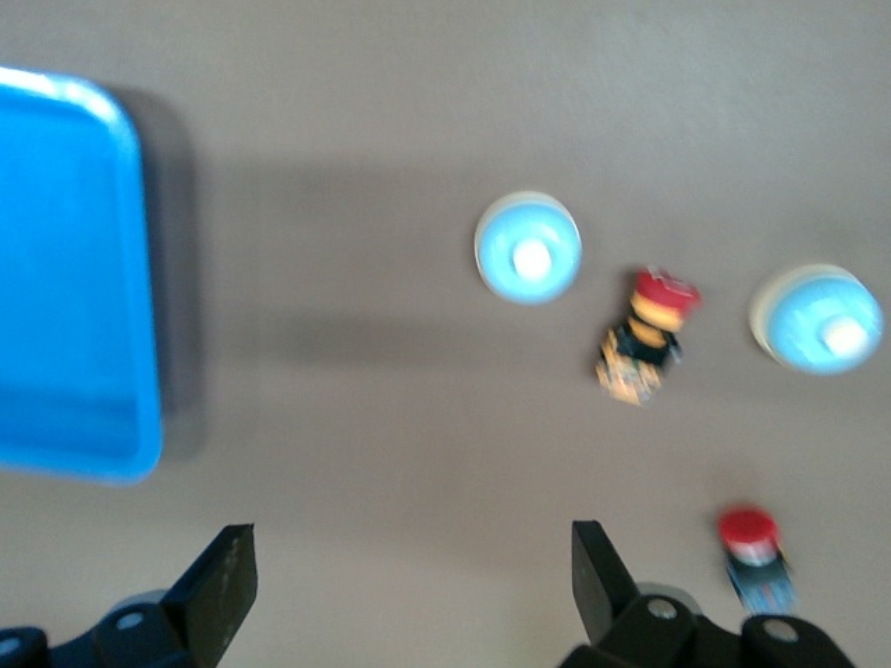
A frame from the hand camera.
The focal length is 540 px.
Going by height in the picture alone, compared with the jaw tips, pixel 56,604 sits lower.
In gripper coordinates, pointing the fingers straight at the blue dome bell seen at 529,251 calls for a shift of 5.6 centimetres right and 9.0 centimetres up.
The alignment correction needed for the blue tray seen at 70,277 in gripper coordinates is 24.3 centimetres left and 7.6 centimetres up.
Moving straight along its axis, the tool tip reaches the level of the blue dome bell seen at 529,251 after 14.2 centimetres.
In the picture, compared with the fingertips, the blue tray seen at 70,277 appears higher.
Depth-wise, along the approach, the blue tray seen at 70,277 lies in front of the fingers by 20.9 centimetres.
